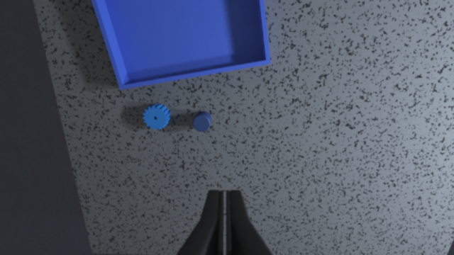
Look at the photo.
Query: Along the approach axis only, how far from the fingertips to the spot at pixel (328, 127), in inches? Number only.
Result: 12.2
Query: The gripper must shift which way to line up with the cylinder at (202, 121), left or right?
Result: left
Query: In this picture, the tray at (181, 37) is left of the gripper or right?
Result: left
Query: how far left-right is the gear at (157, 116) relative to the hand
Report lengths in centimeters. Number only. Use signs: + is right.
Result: -12.2
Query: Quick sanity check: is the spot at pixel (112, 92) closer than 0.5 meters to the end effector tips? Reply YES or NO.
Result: YES.
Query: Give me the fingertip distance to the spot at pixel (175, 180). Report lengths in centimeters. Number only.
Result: 37.9
